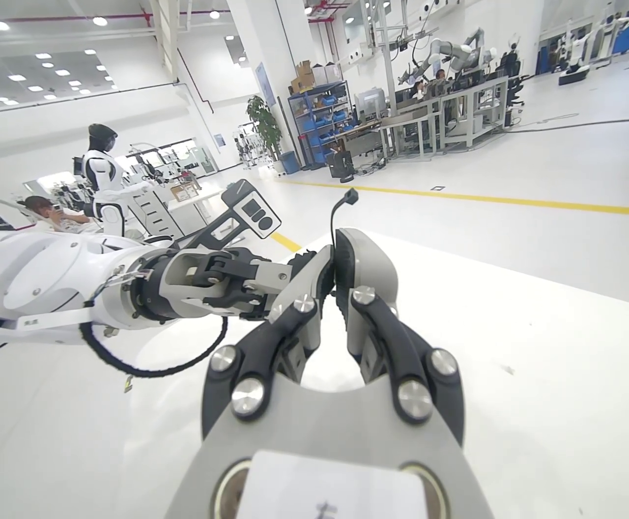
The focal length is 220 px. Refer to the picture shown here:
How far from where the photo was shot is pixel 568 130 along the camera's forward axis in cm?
276.9

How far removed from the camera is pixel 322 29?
18.765ft

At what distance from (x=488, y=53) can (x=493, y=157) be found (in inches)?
62.94

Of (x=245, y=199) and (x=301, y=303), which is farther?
(x=245, y=199)

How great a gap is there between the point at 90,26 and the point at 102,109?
155.2 centimetres

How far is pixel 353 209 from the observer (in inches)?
100.77

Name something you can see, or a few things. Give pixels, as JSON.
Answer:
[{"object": "zip tie", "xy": [351, 196]}]

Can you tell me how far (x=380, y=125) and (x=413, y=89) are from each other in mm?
696

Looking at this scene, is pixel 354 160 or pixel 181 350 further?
pixel 354 160

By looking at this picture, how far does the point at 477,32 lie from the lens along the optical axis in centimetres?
312.0

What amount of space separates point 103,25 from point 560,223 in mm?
8323

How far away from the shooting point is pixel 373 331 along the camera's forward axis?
80 mm

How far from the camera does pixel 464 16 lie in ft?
14.04

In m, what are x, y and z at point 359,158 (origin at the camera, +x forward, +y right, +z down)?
(4.265, 0.508, -1.644)

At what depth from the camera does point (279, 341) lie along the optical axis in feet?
0.24

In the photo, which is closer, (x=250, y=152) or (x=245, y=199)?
(x=245, y=199)

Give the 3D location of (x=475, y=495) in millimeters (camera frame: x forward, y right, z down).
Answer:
(43, 28, 50)

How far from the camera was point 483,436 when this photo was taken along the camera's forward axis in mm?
216
